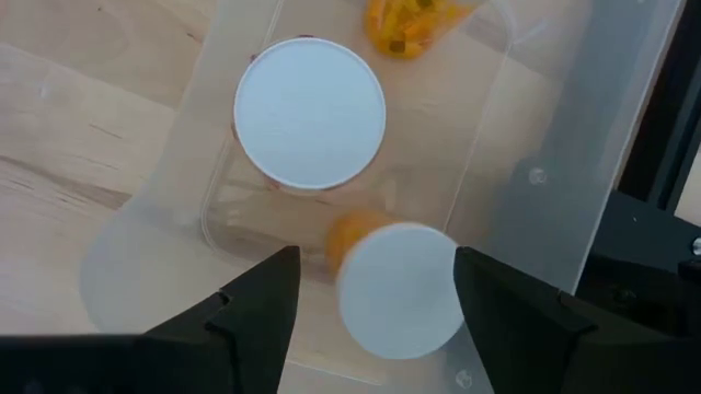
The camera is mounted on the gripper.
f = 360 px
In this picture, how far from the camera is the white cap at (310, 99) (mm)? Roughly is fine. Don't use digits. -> one hundred two millimetres
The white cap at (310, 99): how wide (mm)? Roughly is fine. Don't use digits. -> forty-three millimetres
